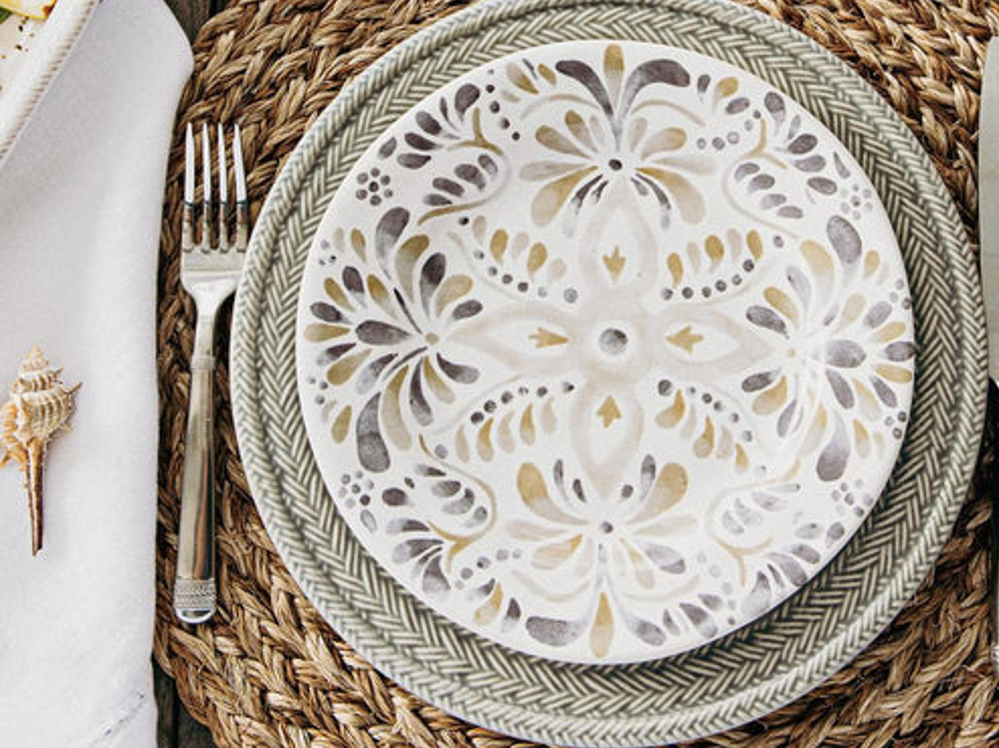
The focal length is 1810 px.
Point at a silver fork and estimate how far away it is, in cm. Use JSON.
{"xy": [209, 298], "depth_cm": 67.7}
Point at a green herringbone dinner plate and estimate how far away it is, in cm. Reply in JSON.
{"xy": [749, 649], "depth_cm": 63.6}
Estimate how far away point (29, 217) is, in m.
0.69
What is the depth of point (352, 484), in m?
0.64
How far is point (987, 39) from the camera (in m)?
0.70
